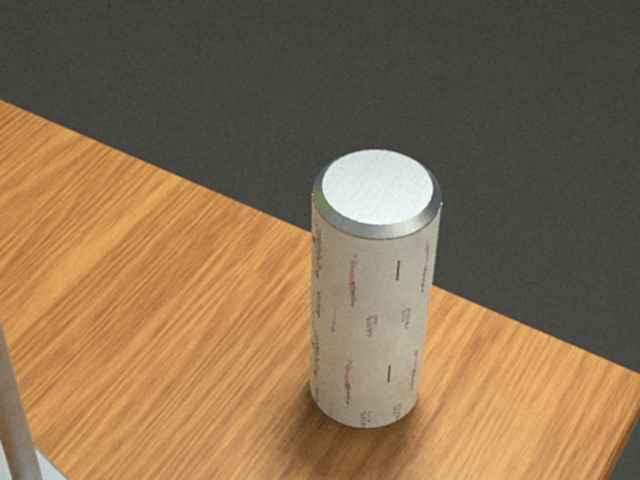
- the can at pixel [371, 285] depth value: 0.490 m.
- lens-to-pixel [366, 280] distance: 0.488 m.
- pixel [423, 177] z distance from camera: 0.491 m.
- pixel [39, 54] depth value: 1.941 m.
- nearer the camera, pixel [485, 87] or pixel [17, 478]: Pixel [17, 478].
- pixel [329, 354] camera range: 0.532 m.
- camera depth of pixel [317, 280]: 0.510 m.
